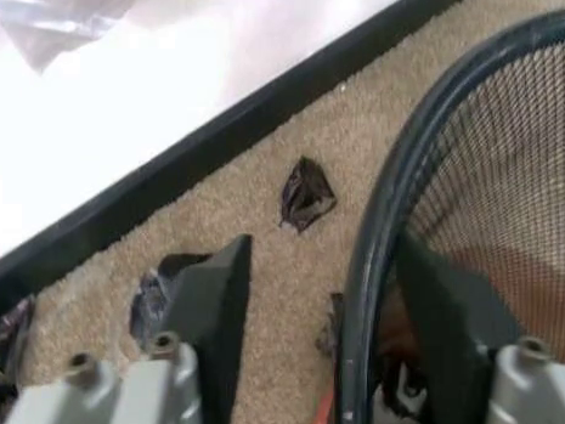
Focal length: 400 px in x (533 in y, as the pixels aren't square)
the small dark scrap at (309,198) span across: 5.0 centimetres.
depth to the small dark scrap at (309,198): 39.1 centimetres.
